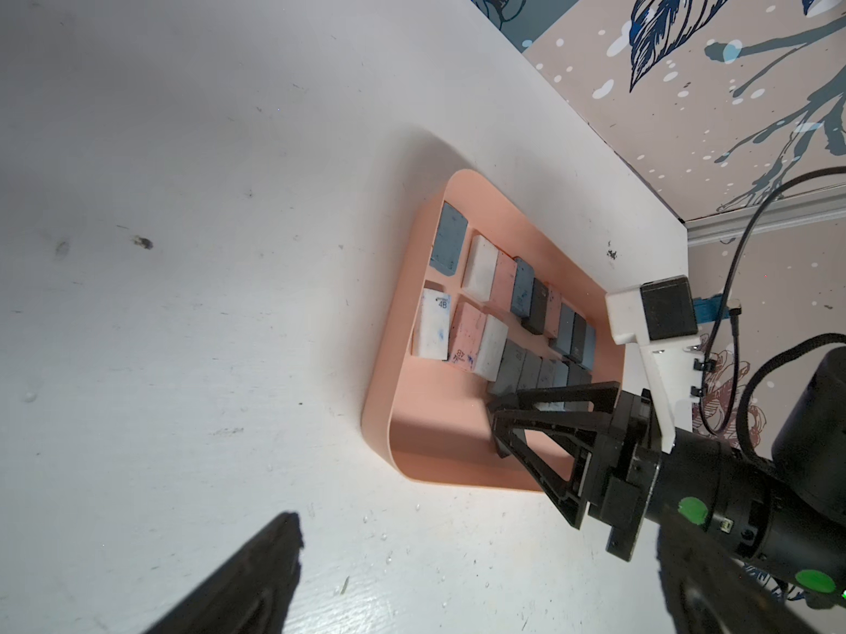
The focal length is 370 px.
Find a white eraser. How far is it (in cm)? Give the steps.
Location: (433, 314)
Edges: (429, 358), (435, 290)
Apparent span = √((435 - 429)² + (358 - 290)²) = 68 px
True span ≈ 4.4 cm
Depth = focal length × true span / apparent span = 370 × 4.4 / 68 = 23.9 cm
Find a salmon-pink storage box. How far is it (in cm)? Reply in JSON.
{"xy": [426, 426], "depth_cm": 25.3}
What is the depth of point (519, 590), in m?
0.31
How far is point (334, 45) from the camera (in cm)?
22.6
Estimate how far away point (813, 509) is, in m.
0.19
